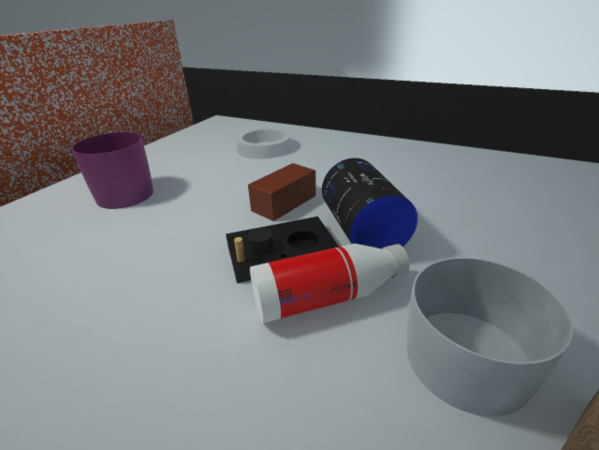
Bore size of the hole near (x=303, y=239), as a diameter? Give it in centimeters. Approx. 3.5 cm
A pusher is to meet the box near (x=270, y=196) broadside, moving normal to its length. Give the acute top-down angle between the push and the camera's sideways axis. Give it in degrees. Approx. 42 deg
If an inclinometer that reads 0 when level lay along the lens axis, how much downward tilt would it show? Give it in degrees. Approx. 33 deg
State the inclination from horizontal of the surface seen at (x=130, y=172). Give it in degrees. Approx. 88 deg
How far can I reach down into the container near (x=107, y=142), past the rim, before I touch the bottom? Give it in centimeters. Approx. 7.8 cm
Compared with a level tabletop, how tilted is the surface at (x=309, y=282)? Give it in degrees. Approx. 48 deg
